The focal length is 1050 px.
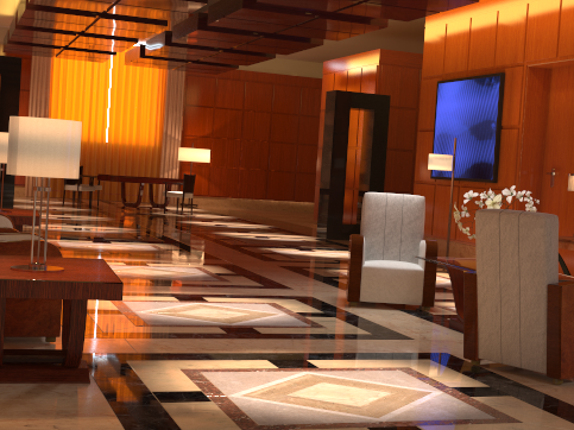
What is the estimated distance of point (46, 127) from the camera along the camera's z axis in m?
5.12

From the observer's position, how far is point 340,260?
1348 centimetres

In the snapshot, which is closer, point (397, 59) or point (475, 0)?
point (475, 0)

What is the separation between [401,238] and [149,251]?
15.7ft

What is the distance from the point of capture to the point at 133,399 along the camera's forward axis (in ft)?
16.2

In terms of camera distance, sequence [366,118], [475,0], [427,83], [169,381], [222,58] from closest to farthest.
[169,381] < [475,0] < [427,83] < [366,118] < [222,58]

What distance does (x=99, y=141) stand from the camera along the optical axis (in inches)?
1097

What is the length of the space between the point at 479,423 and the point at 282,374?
130cm

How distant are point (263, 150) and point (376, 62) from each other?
379 inches

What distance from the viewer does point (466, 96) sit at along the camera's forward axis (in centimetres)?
1455

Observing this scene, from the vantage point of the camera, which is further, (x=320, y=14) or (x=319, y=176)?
(x=319, y=176)

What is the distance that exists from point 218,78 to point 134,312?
21.4m

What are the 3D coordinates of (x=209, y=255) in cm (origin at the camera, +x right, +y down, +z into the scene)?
(-93, 50, 1300)

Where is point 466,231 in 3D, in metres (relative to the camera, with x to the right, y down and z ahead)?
(1.31, 0.12, 7.61)

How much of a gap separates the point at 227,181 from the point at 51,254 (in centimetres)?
2272

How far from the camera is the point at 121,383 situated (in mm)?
5309

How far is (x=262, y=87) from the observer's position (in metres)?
29.1

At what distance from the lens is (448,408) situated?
5088mm

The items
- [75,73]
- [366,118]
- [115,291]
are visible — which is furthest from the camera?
[75,73]

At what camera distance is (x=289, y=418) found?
4.72 m

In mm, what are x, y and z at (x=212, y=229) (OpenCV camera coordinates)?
(-1268, 254, 18298)

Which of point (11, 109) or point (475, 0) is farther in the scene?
point (11, 109)

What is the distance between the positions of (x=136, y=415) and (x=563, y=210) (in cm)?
911
